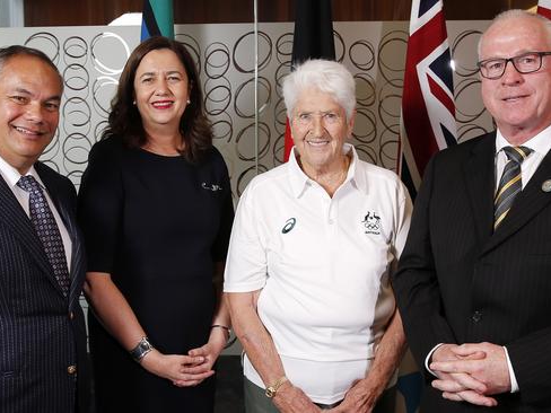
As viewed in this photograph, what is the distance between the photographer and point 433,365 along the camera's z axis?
177 centimetres

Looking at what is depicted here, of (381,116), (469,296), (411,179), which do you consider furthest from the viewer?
(381,116)

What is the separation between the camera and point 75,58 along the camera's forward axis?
4172 millimetres

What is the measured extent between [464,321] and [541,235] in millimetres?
335

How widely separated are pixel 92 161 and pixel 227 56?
77.9 inches

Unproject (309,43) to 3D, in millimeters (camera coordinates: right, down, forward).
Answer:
(179, -848, 3198)

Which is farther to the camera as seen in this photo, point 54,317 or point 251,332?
point 251,332

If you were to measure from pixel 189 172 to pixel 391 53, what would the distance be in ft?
7.11

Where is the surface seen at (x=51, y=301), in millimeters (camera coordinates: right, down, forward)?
(-666, 284, 1825)

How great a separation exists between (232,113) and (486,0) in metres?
1.87

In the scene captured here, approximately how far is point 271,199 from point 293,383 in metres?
0.64

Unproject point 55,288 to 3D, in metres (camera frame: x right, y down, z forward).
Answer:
(-0.66, 0.24, 1.84)

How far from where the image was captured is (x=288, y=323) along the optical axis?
213 centimetres

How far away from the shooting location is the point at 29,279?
5.80ft

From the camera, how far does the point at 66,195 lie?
211 cm

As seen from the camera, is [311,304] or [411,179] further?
[411,179]

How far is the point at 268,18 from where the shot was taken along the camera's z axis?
164 inches

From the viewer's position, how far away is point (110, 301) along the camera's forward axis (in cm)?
231

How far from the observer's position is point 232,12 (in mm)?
4182

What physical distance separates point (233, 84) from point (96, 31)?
0.99m

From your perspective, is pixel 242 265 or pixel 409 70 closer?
pixel 242 265

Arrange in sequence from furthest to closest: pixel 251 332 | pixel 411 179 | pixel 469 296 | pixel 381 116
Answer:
pixel 381 116 → pixel 411 179 → pixel 251 332 → pixel 469 296

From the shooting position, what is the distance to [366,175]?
2.23 metres
